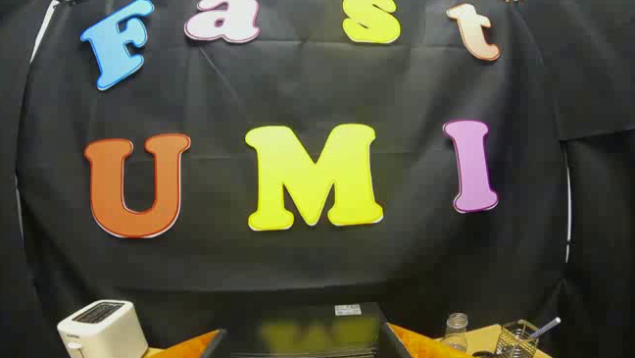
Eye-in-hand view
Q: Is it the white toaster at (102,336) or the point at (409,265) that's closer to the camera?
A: The white toaster at (102,336)
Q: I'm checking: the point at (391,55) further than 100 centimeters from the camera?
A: No
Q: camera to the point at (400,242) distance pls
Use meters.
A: 0.791 meters
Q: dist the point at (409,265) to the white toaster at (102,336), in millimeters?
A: 767 millimeters
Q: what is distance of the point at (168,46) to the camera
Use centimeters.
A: 79.9 centimeters
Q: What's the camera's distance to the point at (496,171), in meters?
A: 0.841 meters
